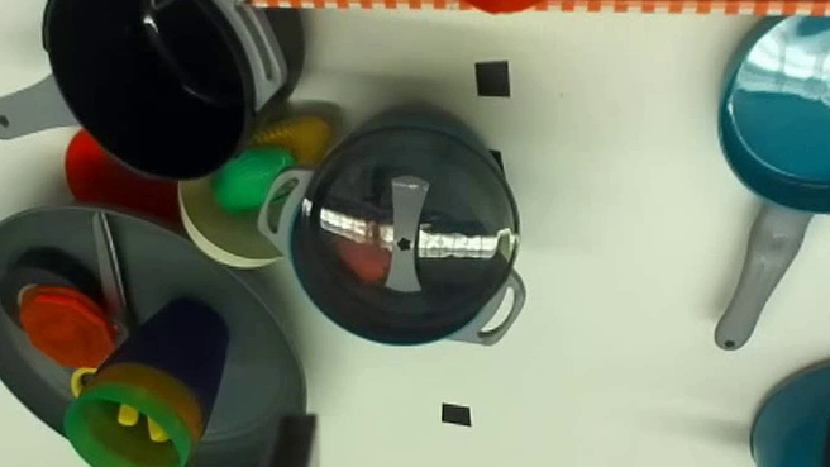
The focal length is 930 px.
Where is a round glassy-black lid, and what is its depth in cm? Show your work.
Position in the image: (404, 237)
Opposite edges: (330, 155), (482, 307)
Span in pixels = sqrt((482 - 330)^2 + (307 - 155)^2) = 215 px
Physical span ≈ 11.3 cm
Depth = focal length * physical span / span in pixels = 930 * 11.3 / 215 = 48.9 cm
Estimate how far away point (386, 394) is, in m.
0.671
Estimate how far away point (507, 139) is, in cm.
53.1
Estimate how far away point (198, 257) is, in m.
0.610
